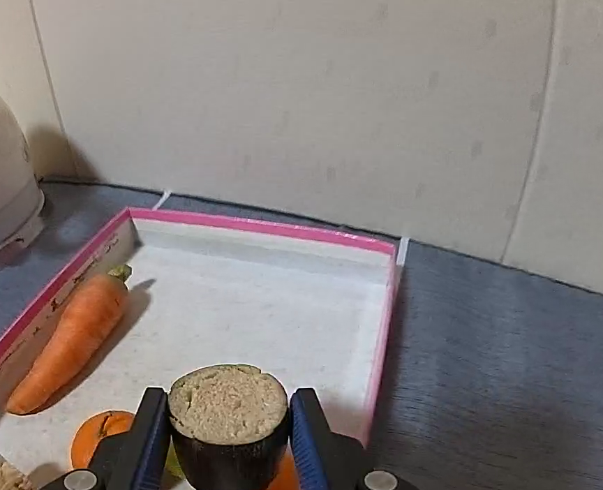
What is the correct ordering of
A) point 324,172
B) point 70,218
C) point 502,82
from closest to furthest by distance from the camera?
point 502,82, point 324,172, point 70,218

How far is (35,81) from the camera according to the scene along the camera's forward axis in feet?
1.093

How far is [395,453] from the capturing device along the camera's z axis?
0.575 feet

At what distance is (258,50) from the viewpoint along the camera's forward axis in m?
0.262

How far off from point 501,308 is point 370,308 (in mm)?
87

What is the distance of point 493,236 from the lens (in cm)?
27.7

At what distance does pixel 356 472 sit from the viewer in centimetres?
8.2

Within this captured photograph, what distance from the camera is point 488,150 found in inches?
9.73

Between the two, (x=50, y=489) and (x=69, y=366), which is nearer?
(x=50, y=489)

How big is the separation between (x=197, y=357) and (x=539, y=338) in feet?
0.667

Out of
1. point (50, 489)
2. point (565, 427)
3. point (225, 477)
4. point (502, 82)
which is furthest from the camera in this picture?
point (502, 82)

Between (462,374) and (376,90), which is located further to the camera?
(376,90)

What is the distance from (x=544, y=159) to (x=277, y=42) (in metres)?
0.182

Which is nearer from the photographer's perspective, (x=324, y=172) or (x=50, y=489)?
(x=50, y=489)

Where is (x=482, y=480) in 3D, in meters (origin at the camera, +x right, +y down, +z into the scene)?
(0.088, 0.103, 0.162)

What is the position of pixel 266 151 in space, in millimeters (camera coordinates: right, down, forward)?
(-24, -68, 305)

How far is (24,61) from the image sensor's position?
32.3 cm

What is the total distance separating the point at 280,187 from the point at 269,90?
0.244 feet

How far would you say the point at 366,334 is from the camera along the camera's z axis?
0.234m

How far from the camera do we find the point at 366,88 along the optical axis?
0.254 meters

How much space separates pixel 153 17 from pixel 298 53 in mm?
112

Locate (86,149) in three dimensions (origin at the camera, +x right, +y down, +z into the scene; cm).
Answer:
(-20.0, -9.6, 36.6)

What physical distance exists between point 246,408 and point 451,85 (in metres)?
0.215
